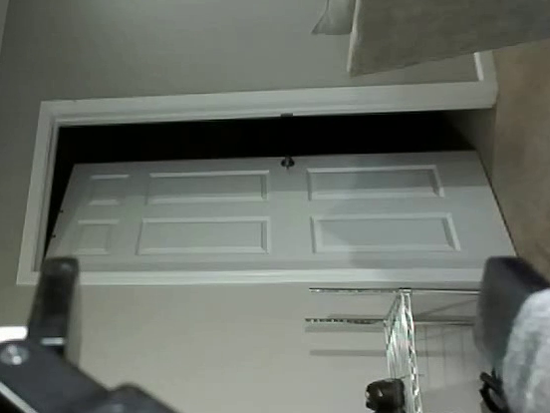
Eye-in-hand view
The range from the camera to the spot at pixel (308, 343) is 295.8 cm.
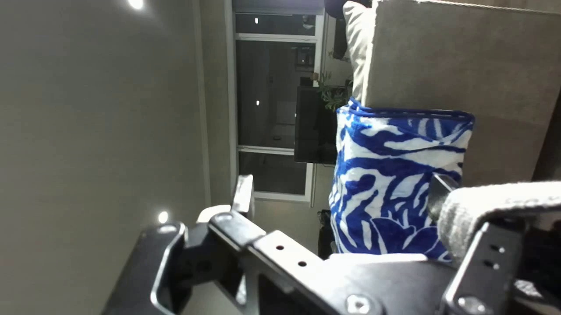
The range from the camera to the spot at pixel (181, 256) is 10.4 cm.
